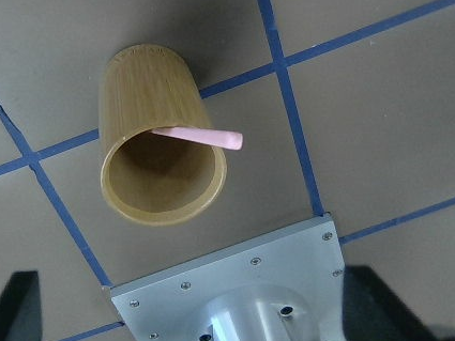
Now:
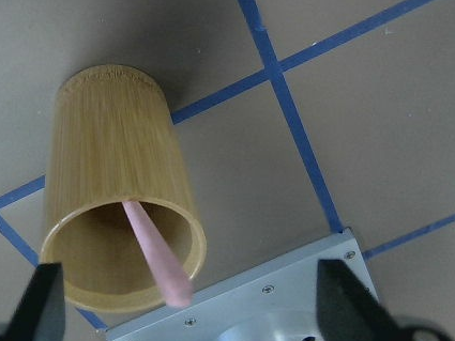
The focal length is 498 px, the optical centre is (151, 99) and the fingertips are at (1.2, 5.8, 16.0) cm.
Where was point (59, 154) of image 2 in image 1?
[116, 100]
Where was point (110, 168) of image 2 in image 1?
[161, 105]
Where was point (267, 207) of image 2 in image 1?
[262, 185]
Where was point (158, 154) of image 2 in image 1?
[195, 104]
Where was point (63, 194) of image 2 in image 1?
[123, 121]
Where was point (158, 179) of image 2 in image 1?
[197, 117]
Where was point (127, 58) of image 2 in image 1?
[166, 41]
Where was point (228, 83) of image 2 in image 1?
[243, 71]
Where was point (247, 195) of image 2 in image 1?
[247, 171]
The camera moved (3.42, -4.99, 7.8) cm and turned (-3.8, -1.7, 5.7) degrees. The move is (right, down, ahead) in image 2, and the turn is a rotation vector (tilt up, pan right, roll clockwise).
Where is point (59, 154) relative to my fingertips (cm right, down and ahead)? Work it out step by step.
Same point in image 1: (116, 100)
Lens distortion: small
Without the rotation = (116, 100) rotated by (3.8, 1.7, -5.7) degrees = (129, 70)
Parallax in y = 70 - 154 = -84 px
Pixels from centre = 70 - 99 = -29 px
Depth = (focal length · move down - pixels from centre · move ahead) / parallax = (498 · (-4.99) - (-29) · 7.8) / (-84) = (-2485.02 - (-226.2)) / (-84) = -2258.82 / (-84) = 26.9 cm
Right of the camera = (x - centre x) · depth / focal length = (59 - 151) · 26.9 / 498 = -5.0 cm
Down from the camera = (y - centre y) · depth / focal length = (154 - 99) · 26.9 / 498 = 3.0 cm
From the fingertips = (right, down, depth) - fingertips = (-5.0, 3.0, 26.9) - (1.2, 5.8, 16.0) = (-6.2, -2.8, 10.9) cm
Between the fingers? no
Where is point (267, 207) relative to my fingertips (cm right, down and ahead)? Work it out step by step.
Same point in image 1: (262, 185)
Lens distortion: small
Without the rotation = (262, 185) rotated by (3.8, 1.7, -5.7) degrees = (283, 140)
Parallax in y = 140 - 207 = -67 px
Pixels from centre = 140 - 99 = 41 px
Depth = (focal length · move down - pixels from centre · move ahead) / parallax = (498 · (-4.99) - 41 · 7.8) / (-67) = (-2485.02 - 319.8) / (-67) = -2804.82 / (-67) = 41.9 cm
Right of the camera = (x - centre x) · depth / focal length = (267 - 151) · 41.9 / 498 = 9.8 cm
Down from the camera = (y - centre y) · depth / focal length = (207 - 99) · 41.9 / 498 = 9.1 cm
From the fingertips = (right, down, depth) - fingertips = (9.8, 9.1, 41.9) - (1.2, 5.8, 16.0) = (8.6, 3.3, 25.9) cm
Between the fingers? no
